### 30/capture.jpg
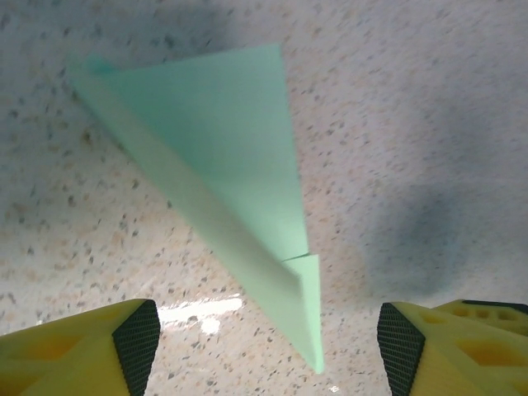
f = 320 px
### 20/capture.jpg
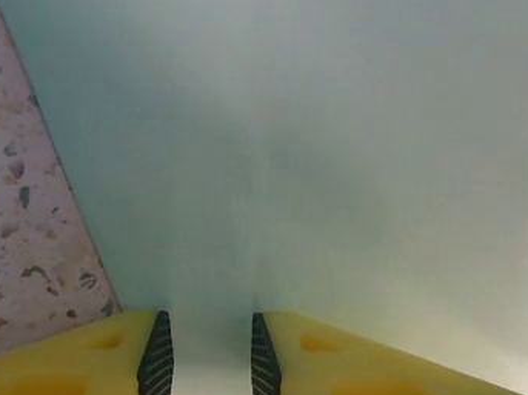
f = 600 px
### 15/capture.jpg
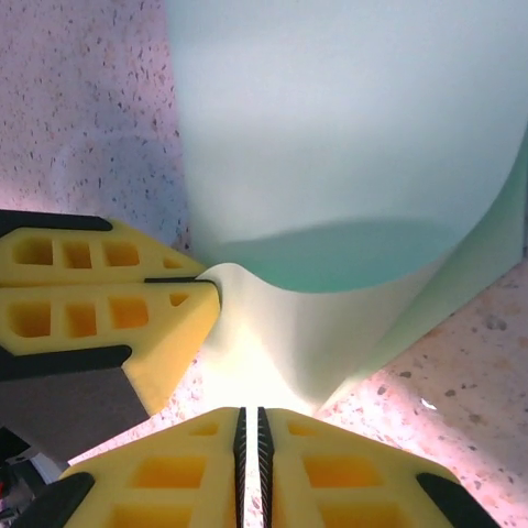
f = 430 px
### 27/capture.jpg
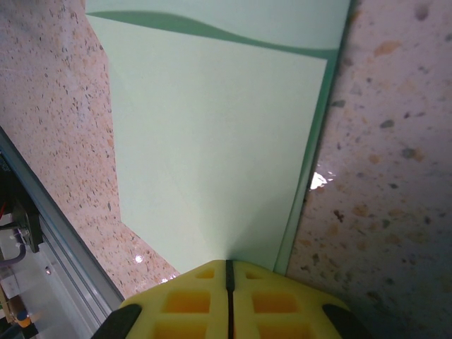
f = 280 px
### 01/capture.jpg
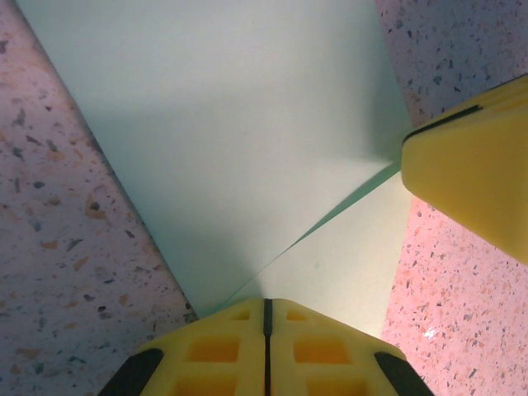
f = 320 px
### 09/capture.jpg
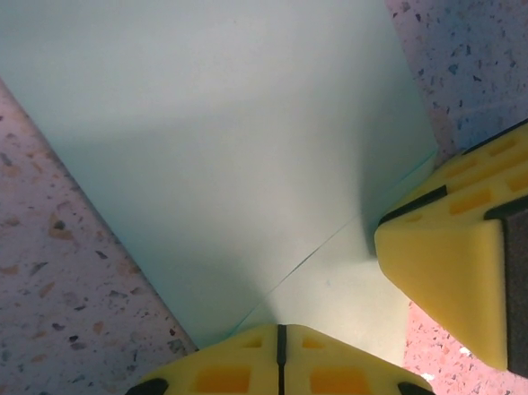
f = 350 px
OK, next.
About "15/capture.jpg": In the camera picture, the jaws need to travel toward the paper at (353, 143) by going up.
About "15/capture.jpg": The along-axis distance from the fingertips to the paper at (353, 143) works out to 3.2cm.
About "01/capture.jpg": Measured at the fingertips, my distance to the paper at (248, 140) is 5.1cm.
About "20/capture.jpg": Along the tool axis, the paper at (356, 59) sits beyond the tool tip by 2.4cm.
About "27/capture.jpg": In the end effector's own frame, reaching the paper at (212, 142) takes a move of 0.6cm left, 4.3cm up and 1.2cm forward.
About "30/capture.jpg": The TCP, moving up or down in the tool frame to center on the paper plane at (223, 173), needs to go 1.2cm up.
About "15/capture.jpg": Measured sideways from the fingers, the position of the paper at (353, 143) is 2.3cm right.
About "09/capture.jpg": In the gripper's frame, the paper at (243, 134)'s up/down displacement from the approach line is 5.1cm up.
